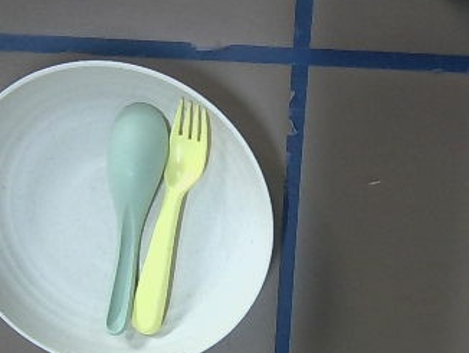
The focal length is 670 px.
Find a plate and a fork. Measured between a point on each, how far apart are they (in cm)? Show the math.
Plate: at (30, 203), depth ≈ 43.1 cm
Fork: at (187, 156), depth ≈ 40.4 cm
Offset in the image plane ≈ 10.7 cm
Depth offset = 43.1 − 40.4 = 2.7 cm
Total distance = √(offset in the image plane² + depth offset²) = √(10.7² + 2.7²) = 11.0 cm
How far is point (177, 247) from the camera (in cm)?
43.6
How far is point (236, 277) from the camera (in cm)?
43.1
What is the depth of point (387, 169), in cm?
41.2
